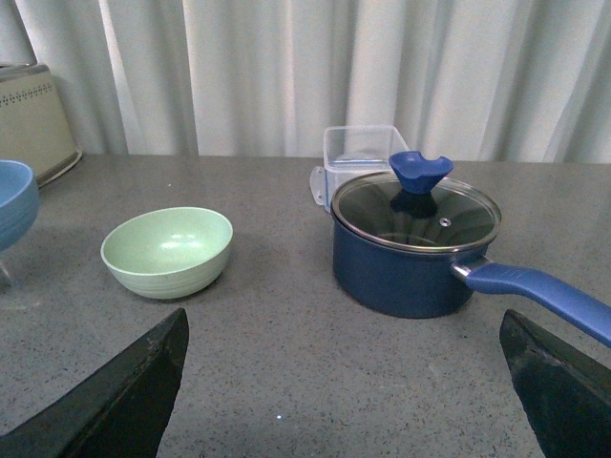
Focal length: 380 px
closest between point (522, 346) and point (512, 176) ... Point (522, 346).
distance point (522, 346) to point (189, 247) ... 41.4 cm.
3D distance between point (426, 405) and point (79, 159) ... 76.7 cm.
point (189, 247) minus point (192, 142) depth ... -33.1 cm.
